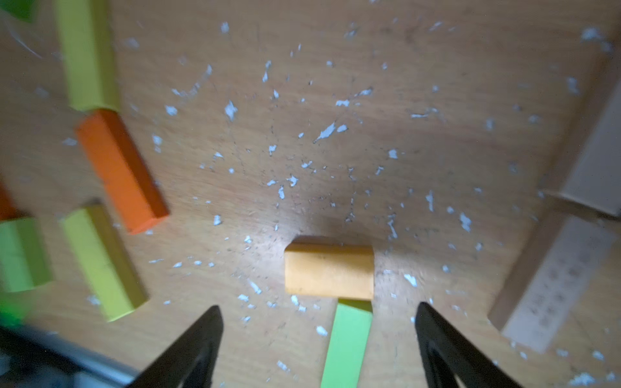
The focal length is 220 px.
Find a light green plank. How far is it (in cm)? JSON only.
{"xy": [348, 343], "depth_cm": 14.9}
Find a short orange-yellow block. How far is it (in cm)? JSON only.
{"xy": [329, 270], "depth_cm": 14.2}
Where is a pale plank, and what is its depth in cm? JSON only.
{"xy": [554, 285], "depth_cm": 12.2}
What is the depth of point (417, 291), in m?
0.149
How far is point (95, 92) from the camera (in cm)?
16.1
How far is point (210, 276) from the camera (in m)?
0.175
